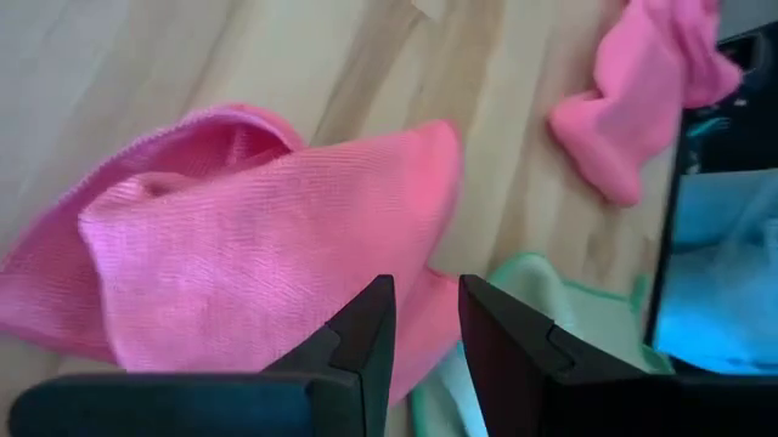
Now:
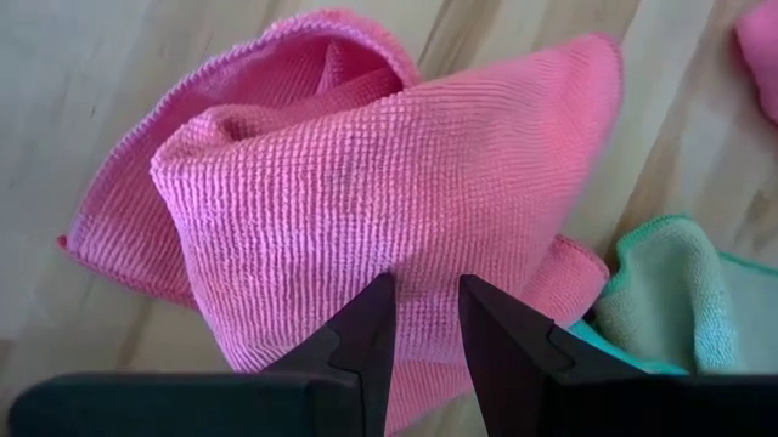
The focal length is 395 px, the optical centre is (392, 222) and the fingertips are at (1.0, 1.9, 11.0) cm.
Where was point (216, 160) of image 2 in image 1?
[142, 210]
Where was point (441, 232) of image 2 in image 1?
[329, 257]
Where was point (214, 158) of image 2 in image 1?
[140, 208]
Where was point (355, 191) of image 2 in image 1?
[257, 227]
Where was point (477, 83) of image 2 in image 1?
[348, 150]
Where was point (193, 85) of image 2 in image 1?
[122, 158]
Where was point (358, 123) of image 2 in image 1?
[256, 176]
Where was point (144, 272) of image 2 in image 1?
[55, 328]
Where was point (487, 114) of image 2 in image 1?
[358, 171]
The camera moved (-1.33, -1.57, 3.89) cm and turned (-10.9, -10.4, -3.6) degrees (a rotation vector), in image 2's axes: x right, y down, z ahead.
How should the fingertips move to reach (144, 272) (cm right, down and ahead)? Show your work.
Same point in image 1: (55, 328)
Lens distortion: small
Without the rotation = (55, 328) rotated by (10.9, 10.4, 3.6) degrees = (167, 226)
Parallax in y = 226 - 272 = -46 px
Pixels from centre = 226 - 222 = 4 px
Depth = (focal length · move down - pixels from centre · move ahead) / parallax = (395 · (-1.57) - 4 · 3.89) / (-46) = (-620.15 - 15.56) / (-46) = -635.71 / (-46) = 13.8 cm
Right of the camera = (x - centre x) · depth / focal length = (144 - 392) · 13.8 / 395 = -8.7 cm
Down from the camera = (y - centre y) · depth / focal length = (272 - 222) · 13.8 / 395 = 1.7 cm
From the fingertips = (right, down, depth) - fingertips = (-8.7, 1.7, 13.8) - (1.0, 1.9, 11.0) = (-9.7, -0.2, 2.8) cm
Between the fingers? no
